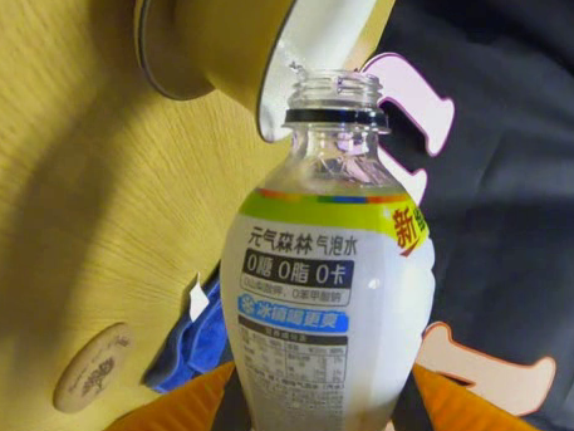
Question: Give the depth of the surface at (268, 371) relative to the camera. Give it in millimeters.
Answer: The z-distance from the camera to the surface at (268, 371) is 97 millimeters.

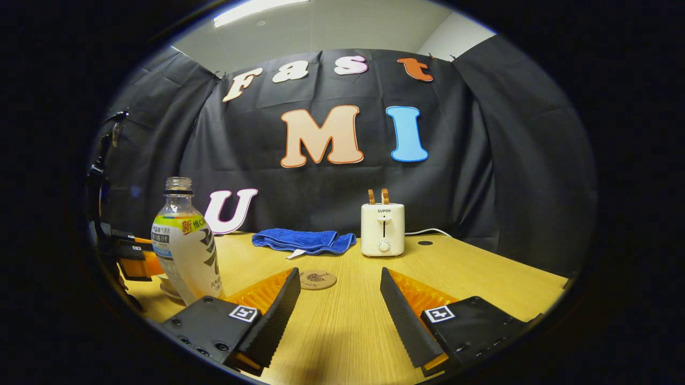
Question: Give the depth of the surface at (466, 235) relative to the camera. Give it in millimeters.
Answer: The z-distance from the camera to the surface at (466, 235) is 649 millimeters.

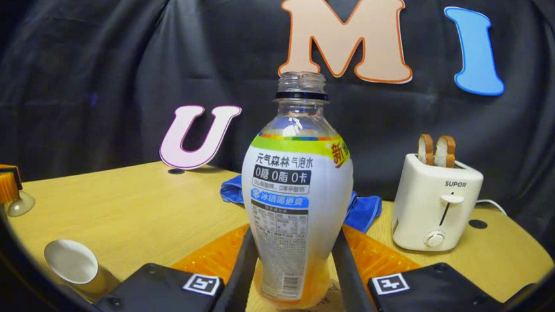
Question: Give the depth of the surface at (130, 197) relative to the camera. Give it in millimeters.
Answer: The z-distance from the camera to the surface at (130, 197) is 451 millimeters.

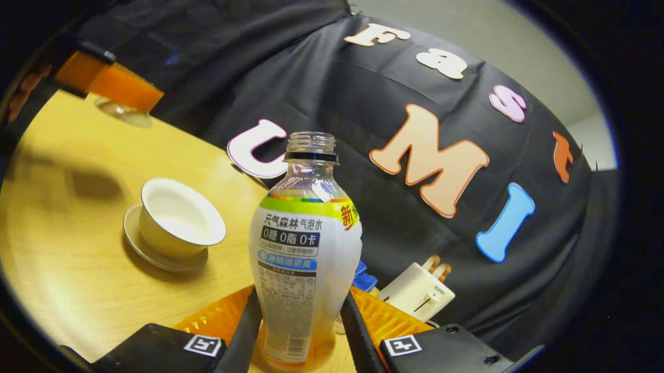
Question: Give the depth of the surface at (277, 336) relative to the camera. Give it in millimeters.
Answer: The z-distance from the camera to the surface at (277, 336) is 94 millimeters.

